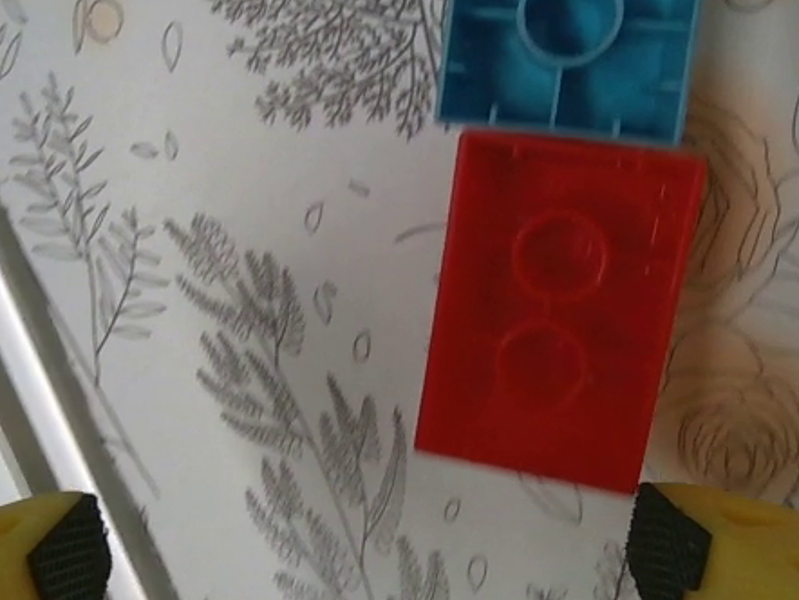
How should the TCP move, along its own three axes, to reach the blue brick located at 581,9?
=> Right: 2.9 centimetres, up: 6.1 centimetres, forward: 3.2 centimetres
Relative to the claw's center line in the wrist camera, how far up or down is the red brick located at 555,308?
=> Up: 2.2 centimetres
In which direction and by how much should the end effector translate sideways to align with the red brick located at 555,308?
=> Right: 2.7 centimetres
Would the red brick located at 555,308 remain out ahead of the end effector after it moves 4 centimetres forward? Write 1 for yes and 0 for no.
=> 0
